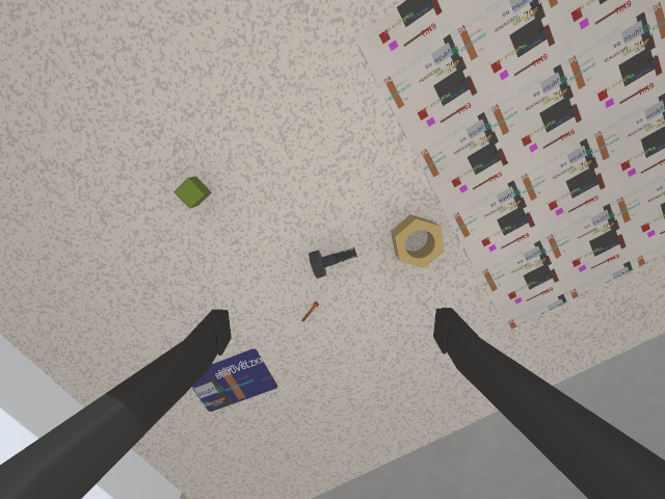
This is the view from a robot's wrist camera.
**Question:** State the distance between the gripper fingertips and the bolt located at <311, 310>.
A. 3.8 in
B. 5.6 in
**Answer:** B

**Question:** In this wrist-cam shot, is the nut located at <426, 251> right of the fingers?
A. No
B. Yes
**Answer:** B

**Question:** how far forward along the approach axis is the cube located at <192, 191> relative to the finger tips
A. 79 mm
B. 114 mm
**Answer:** B

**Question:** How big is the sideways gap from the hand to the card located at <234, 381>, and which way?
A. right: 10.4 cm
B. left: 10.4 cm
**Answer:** B

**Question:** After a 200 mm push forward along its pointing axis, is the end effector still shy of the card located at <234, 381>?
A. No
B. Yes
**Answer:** A

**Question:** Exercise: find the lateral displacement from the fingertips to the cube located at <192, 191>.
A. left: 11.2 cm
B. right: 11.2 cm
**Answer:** A

